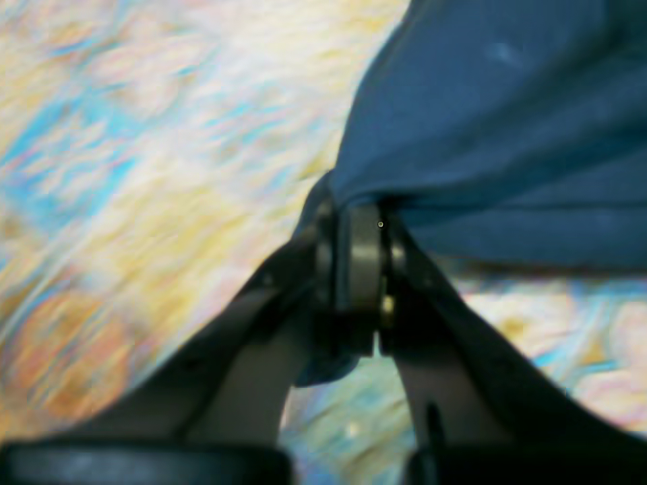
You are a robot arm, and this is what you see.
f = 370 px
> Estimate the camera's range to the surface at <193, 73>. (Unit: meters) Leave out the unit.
0.252
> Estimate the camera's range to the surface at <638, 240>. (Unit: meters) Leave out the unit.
0.155
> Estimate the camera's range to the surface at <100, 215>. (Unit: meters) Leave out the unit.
0.243
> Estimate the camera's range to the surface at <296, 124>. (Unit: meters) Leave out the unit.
0.227
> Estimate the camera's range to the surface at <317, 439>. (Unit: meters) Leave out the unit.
0.188
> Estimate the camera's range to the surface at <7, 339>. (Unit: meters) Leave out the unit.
0.237
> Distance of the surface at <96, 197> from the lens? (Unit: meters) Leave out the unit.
0.247
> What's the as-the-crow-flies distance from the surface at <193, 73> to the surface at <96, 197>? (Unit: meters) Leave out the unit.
0.102
